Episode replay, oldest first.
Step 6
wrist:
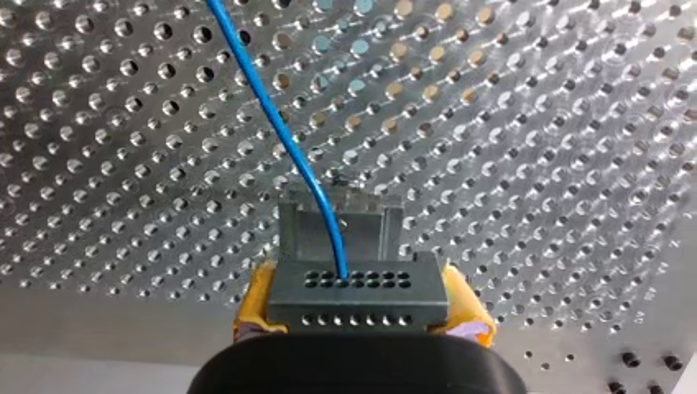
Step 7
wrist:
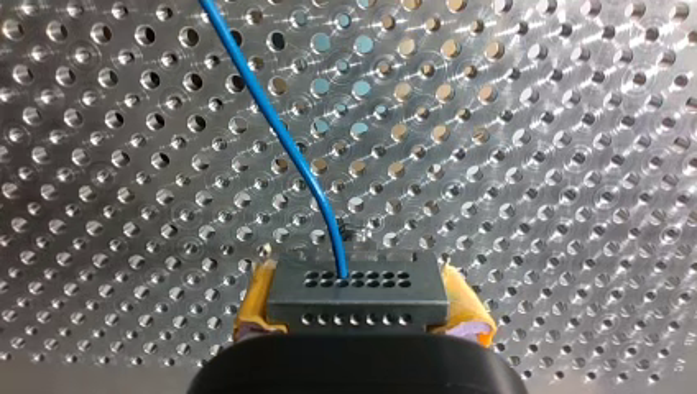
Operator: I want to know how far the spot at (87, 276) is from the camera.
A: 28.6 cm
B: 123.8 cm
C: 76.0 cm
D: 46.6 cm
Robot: A
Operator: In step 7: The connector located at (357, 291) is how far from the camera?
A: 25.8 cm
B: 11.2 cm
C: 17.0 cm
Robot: B
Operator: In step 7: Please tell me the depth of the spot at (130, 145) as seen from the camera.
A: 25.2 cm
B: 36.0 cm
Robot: A
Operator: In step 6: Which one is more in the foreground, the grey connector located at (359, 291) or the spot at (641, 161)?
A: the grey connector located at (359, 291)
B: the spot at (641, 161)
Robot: A
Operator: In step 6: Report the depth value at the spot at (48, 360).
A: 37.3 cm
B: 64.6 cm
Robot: A
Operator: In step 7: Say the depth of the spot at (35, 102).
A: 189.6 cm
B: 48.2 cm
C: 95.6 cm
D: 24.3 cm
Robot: D
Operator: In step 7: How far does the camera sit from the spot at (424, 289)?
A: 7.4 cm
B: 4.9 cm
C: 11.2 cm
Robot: C
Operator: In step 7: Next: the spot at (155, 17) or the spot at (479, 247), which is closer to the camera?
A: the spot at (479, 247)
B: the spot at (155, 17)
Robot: B
